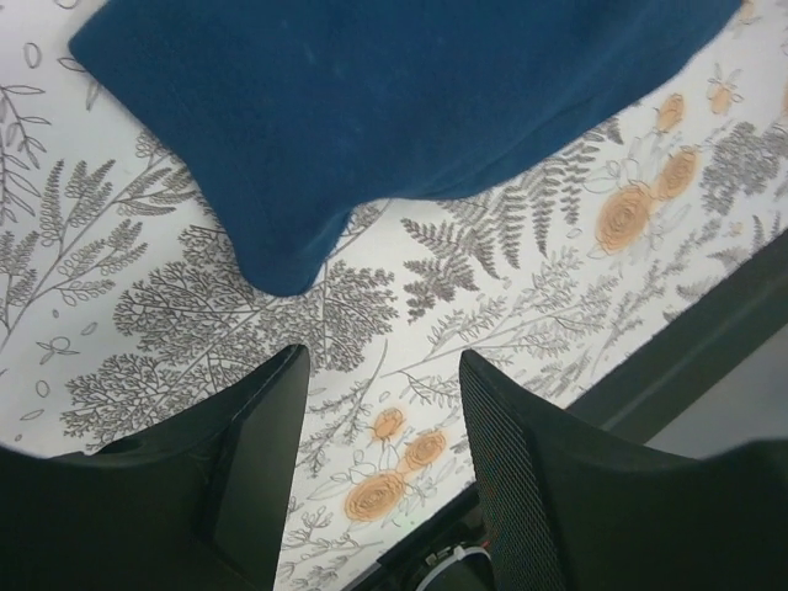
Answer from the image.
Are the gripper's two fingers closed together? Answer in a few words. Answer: No, they are apart
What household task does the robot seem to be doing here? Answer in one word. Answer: Folding
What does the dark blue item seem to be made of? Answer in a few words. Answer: Soft fabric
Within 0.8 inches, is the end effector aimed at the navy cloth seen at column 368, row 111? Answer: no
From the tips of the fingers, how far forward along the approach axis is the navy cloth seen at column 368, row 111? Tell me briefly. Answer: Approx. 3.1 inches.
